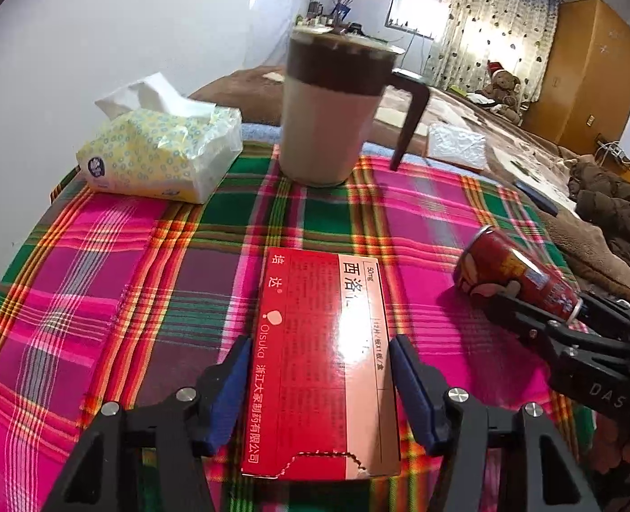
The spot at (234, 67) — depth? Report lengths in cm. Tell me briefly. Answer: The spot at (234, 67) appears at a camera distance of 140.1 cm.
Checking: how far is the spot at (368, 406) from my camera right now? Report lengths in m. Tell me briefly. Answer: The spot at (368, 406) is at a depth of 0.093 m.
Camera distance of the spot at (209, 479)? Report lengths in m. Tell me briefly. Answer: From where the picture was taken, the spot at (209, 479) is about 0.082 m away.
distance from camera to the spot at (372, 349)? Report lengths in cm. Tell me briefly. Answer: From the lens, the spot at (372, 349) is about 11.0 cm away.
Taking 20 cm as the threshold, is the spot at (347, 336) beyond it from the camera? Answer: no
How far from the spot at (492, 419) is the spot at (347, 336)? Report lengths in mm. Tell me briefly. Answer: The straight-line distance between the spot at (347, 336) and the spot at (492, 419) is 68 mm.
